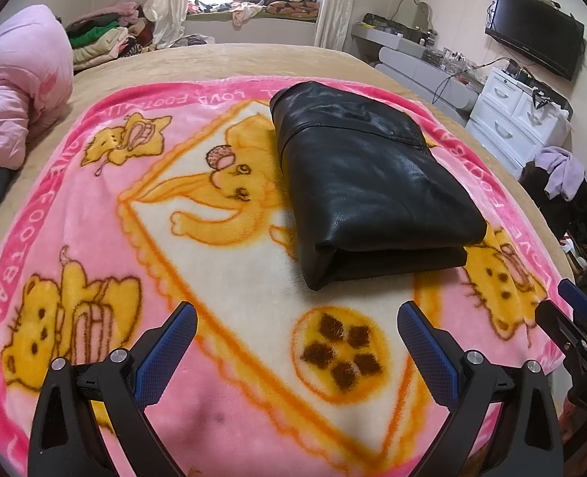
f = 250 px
1. is the camera less than 0.23 meters away from point (117,176)
Yes or no?
No
2. Please report the distance between the lens and the bed at (224,61). (Unit: metres)
Roughly 0.80 meters.
3. does point (183,57) exceed 2 meters in distance from the camera
Yes or no?
No
4. how far is point (430,293) from the pink cartoon blanket at (224,383) in real life
(Unit: metres)
Around 0.23 meters, point to point.
